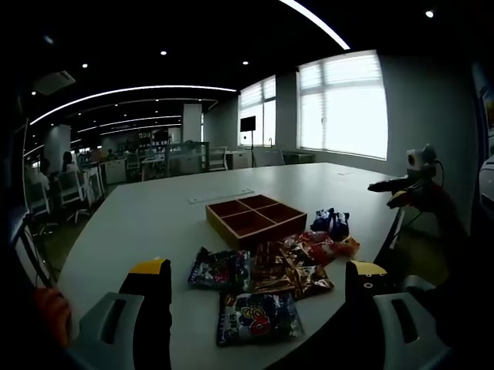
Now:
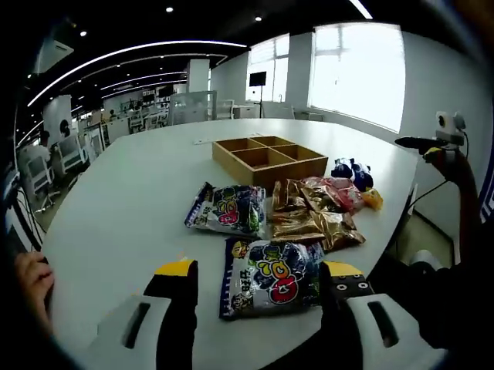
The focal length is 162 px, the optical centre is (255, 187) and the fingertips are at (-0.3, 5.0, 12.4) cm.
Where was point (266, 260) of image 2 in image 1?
[248, 307]
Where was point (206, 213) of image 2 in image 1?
[203, 273]
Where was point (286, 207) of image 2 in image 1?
[267, 265]
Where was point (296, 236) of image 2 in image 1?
[272, 289]
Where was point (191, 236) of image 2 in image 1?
[193, 290]
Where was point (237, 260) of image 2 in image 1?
[227, 307]
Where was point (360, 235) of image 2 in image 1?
[330, 282]
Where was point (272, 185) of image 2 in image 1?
[255, 246]
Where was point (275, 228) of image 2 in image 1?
[256, 284]
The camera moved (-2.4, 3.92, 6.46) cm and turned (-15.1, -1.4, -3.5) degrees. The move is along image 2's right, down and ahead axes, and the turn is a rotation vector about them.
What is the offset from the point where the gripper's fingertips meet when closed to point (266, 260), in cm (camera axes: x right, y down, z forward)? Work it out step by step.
Same point in image 1: (248, 307)
Lens distortion: too large to triangulate
Depth by eye ≈ 14.3 cm
Right of the camera ≈ 1.0 cm
Down from the camera ≈ 7.0 cm
Offset = (right, down, depth) - fingertips = (1.0, 7.0, 14.3) - (-0.3, 5.0, 12.4) = (1.3, 2.0, 1.9) cm
Would the fingertips close on that exact spot? no
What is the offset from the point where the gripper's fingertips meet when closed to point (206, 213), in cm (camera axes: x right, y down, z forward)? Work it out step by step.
Same point in image 1: (203, 273)
Lens distortion: too large to triangulate
Depth by eye ≈ 20.1 cm
Right of the camera ≈ -6.4 cm
Down from the camera ≈ 3.3 cm
Offset = (right, down, depth) - fingertips = (-6.4, 3.3, 20.1) - (-0.3, 5.0, 12.4) = (-6.1, -1.7, 7.7) cm
Would the fingertips close on that exact spot? no
